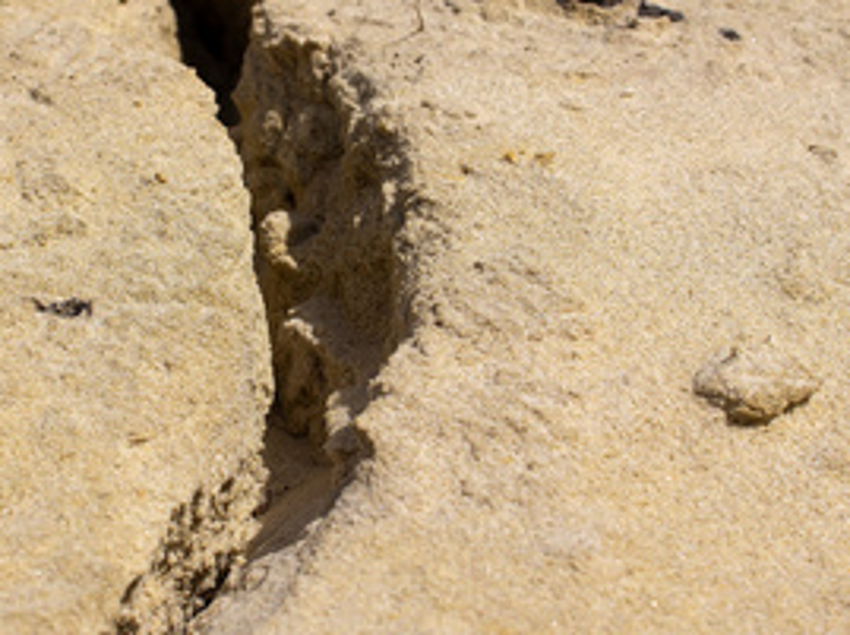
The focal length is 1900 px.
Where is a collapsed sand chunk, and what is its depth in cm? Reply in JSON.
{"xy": [753, 383], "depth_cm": 46.1}
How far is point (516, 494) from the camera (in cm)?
44.1
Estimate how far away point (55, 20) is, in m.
0.590
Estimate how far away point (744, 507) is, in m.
0.442
